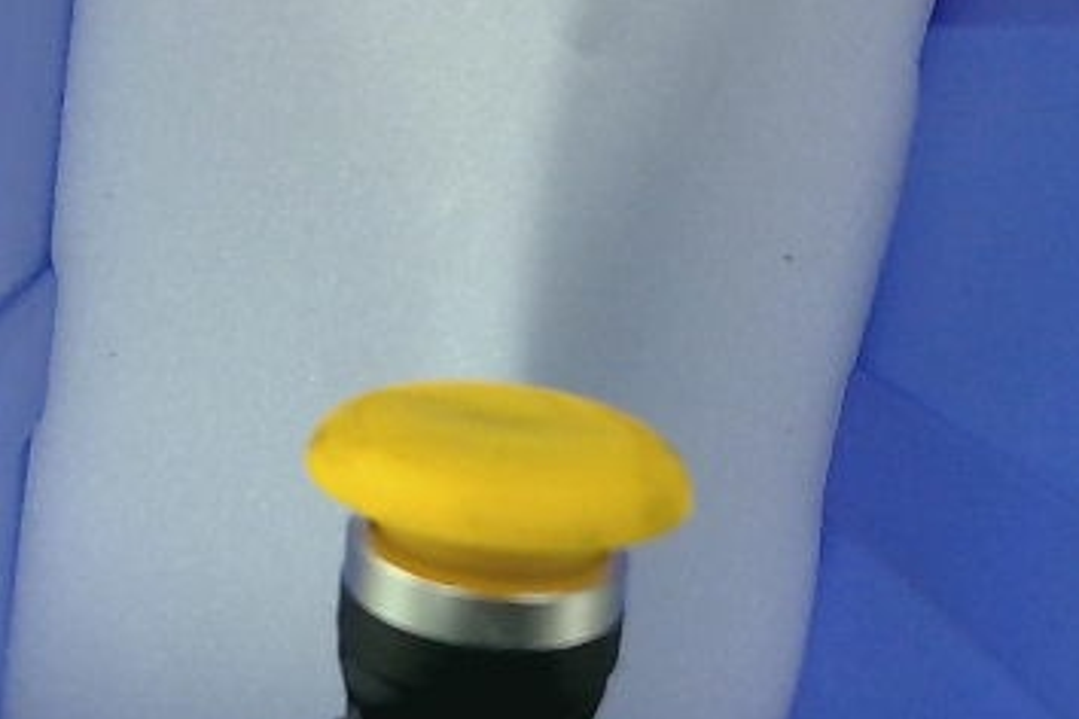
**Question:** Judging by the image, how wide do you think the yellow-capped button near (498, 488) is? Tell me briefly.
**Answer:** Best guess: 1.5 inches.

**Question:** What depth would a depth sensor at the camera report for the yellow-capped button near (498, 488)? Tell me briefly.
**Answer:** About 5.6 inches from the camera.

